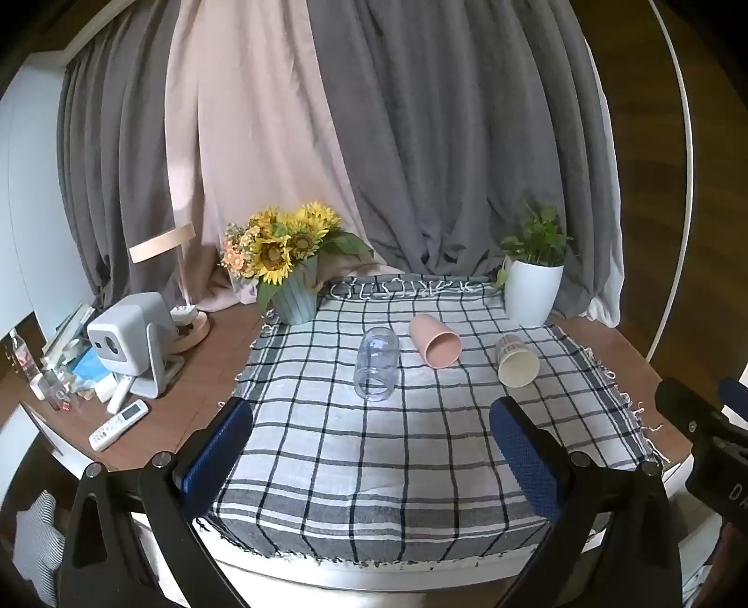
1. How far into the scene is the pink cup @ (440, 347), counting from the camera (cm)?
51.8 cm.
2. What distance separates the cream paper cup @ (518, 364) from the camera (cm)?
42.6 cm.
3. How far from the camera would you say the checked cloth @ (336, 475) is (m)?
0.331 m.
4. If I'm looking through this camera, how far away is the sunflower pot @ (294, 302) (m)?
0.645 m.
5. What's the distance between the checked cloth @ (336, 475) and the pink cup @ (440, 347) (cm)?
29.6 cm.
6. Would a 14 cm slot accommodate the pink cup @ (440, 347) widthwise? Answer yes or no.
Yes.
